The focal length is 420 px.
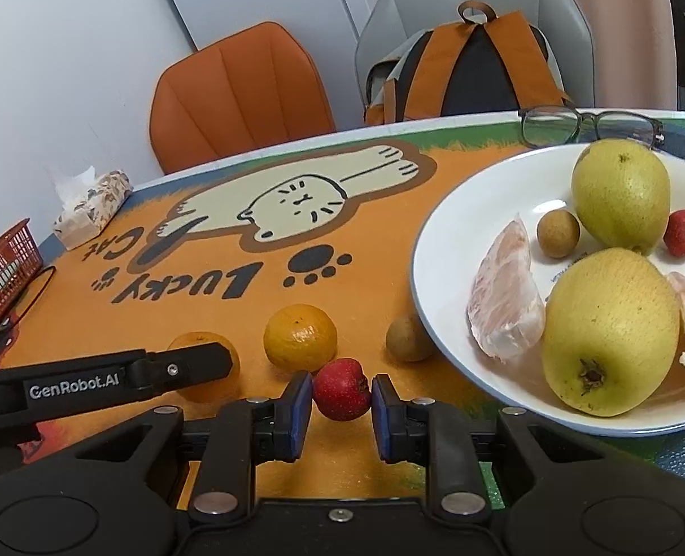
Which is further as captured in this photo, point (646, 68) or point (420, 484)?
point (646, 68)

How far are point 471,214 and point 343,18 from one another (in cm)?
91.2

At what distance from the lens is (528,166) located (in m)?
0.251

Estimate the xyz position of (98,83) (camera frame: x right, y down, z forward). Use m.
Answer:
(-0.603, -0.482, 0.833)

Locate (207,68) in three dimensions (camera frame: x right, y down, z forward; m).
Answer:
(-0.362, -0.566, 0.991)

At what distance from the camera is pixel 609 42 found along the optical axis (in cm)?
102.8

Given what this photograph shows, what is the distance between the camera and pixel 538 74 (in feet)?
1.746

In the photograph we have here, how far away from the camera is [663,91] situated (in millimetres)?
1042

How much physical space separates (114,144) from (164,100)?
189mm

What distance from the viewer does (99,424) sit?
0.858 feet

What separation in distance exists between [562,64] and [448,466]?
0.697m

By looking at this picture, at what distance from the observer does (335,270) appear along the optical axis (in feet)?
0.986

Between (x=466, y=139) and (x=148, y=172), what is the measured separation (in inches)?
35.19

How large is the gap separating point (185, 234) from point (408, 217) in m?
0.254

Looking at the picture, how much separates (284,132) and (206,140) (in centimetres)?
21.4

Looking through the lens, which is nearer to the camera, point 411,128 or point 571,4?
point 411,128

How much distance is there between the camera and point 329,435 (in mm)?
201

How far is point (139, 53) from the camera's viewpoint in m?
0.932

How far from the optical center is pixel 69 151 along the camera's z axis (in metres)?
0.786

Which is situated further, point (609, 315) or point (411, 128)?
point (411, 128)

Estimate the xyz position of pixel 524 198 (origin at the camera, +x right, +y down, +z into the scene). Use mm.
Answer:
(117, -51, 249)

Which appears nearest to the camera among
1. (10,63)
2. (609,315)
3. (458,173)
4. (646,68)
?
(609,315)

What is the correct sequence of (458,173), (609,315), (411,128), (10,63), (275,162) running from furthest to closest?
(10,63)
(275,162)
(411,128)
(458,173)
(609,315)
